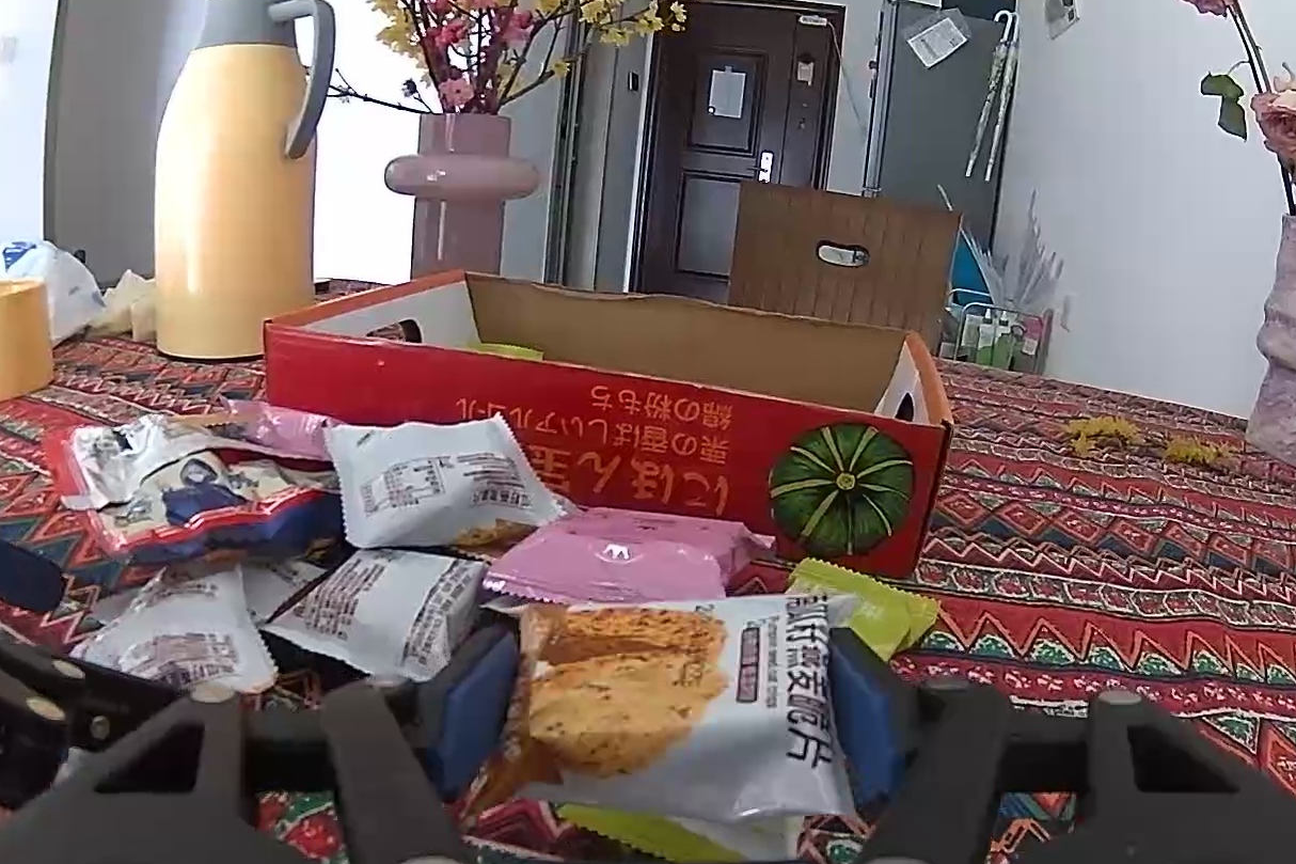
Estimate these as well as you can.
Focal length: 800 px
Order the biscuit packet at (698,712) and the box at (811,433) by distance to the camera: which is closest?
the biscuit packet
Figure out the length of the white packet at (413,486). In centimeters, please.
6.9cm
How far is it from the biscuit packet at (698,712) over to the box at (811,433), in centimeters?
20.2cm
